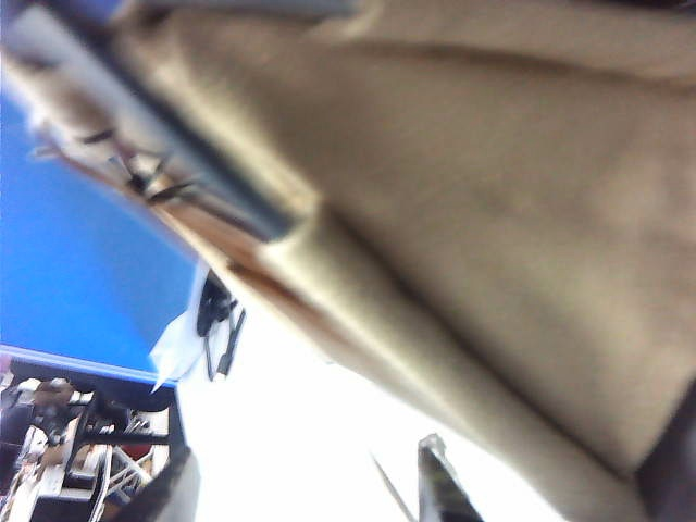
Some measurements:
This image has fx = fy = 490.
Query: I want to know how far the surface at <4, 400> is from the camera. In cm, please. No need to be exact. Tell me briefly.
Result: Relative to the camera, the surface at <4, 400> sits at a depth of 342 cm.
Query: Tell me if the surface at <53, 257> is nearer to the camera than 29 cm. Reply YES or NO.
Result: NO.
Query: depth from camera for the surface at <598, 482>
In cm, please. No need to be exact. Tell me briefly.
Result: In camera coordinates, the surface at <598, 482> has a depth of 12 cm.
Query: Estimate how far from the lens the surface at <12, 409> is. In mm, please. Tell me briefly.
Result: The distance from the camera to the surface at <12, 409> is 3409 mm.
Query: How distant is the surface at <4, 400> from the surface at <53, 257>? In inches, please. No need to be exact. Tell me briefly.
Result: Going straight from the surface at <53, 257> to the surface at <4, 400> covers 147 in.
